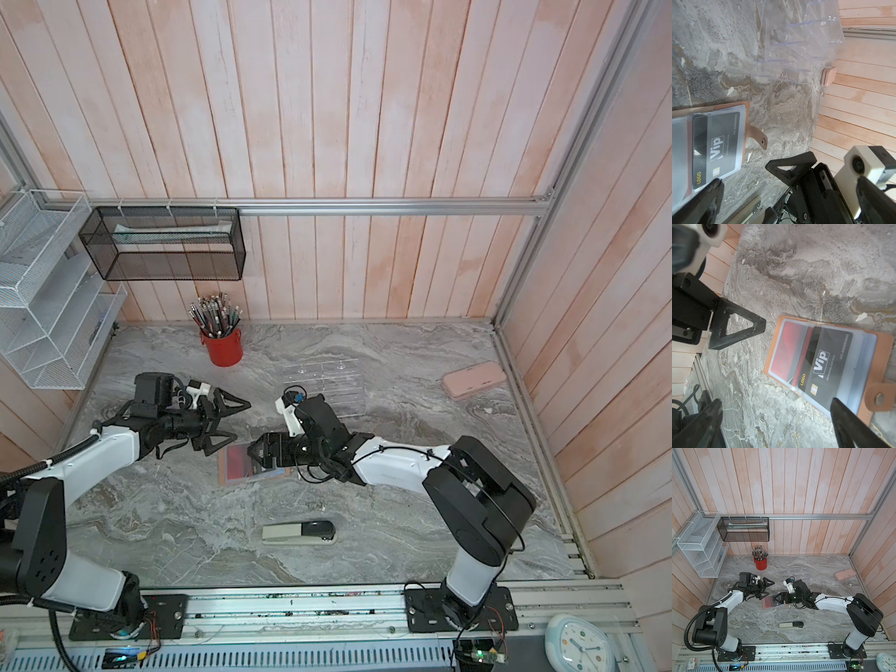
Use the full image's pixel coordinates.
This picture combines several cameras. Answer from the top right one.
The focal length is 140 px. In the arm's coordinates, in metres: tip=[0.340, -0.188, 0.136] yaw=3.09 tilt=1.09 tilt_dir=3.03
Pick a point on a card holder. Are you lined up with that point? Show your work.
Card holder: pixel (733, 105)
Spot straight below the gripper: (689, 129)
Offset right in the picture ~ 0.058 m
Offset up in the picture ~ -0.002 m
Picture right, in the arm's axes = (cos(yaw), sin(yaw)) = (cos(3.09), sin(3.09)) = (-0.999, 0.052)
Picture up, in the arm's axes = (-sin(yaw), cos(yaw)) = (-0.052, -0.999)
Move = offset right * picture right + offset up * picture up = 0.058 * (-0.999, 0.052) + (-0.002) * (-0.052, -0.999) = (-0.058, 0.005) m
New position = tip + move = (0.340, -0.188) + (-0.058, 0.005) = (0.282, -0.183) m
Length of the move = sqrt((-0.058)**2 + 0.005**2) = 0.058 m
Lined up (within 0.02 m)? 0.058 >= 0.02, so no
